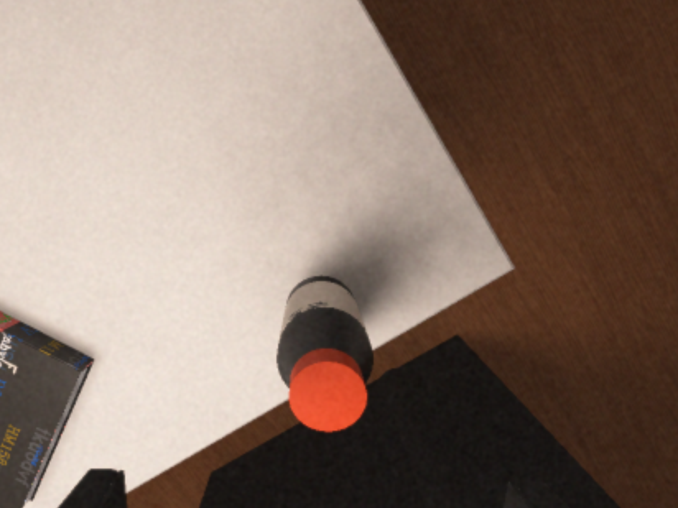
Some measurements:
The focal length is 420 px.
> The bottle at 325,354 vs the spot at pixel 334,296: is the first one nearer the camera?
Yes.
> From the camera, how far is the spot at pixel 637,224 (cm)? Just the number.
96.8
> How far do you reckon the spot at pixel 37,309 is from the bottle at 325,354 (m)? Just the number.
0.220
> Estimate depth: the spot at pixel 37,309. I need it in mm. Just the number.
257
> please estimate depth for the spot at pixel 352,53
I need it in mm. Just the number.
247
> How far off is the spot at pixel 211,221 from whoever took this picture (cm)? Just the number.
25.6
